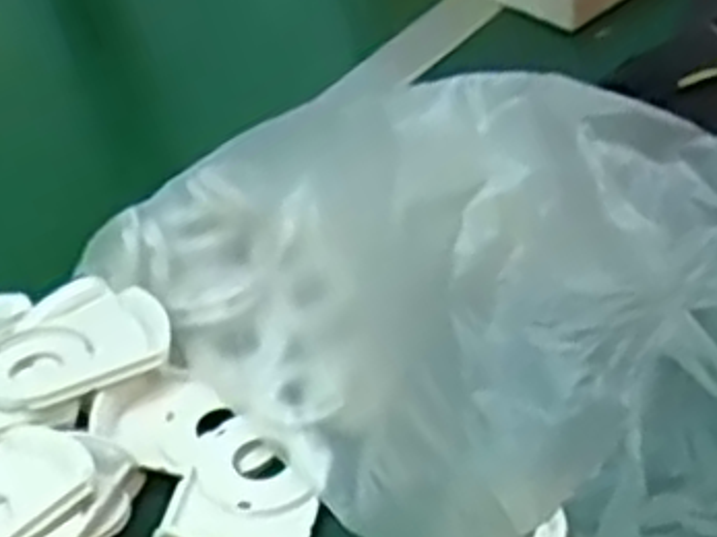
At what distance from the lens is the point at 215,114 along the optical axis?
8.072 ft

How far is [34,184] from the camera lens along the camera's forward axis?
2.581 metres

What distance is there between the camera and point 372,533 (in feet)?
1.508

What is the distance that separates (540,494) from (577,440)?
0.024m

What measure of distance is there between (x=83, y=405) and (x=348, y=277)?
12.8cm

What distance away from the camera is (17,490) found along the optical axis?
0.481 metres

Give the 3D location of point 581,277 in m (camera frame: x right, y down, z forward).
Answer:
(0.076, 0.003, 0.408)

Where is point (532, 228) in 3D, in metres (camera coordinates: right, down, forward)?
(0.063, -0.014, 0.438)

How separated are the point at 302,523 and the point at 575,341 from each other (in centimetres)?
14.6

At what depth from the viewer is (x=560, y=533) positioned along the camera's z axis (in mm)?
461

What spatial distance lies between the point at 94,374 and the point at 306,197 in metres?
0.125

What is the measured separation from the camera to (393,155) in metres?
0.495

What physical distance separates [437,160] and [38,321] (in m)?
0.227

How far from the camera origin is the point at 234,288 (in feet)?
1.854

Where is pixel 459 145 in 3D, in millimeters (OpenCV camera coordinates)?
(40, -47, 478)

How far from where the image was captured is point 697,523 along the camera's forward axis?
446 millimetres

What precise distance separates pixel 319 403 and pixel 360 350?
0.029 meters

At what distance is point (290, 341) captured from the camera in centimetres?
56.0
